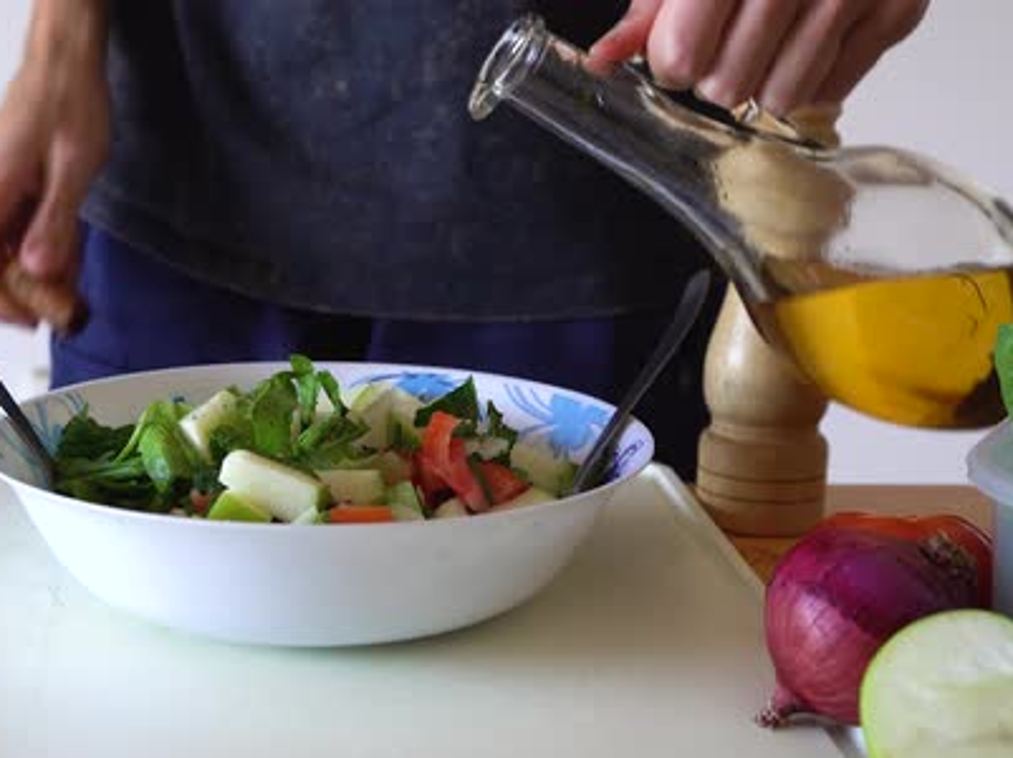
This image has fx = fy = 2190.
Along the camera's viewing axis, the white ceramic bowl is 0.818 m out.
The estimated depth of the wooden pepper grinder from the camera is 1.043 m.
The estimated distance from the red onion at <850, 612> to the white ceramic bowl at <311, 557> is 0.197 m.
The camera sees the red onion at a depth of 0.786 m.
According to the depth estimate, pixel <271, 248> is 1.321 m from the camera.
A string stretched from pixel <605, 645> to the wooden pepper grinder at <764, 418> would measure 0.204 m.
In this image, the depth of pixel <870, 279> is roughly 0.865 m.
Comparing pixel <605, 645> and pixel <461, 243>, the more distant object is pixel <461, 243>.
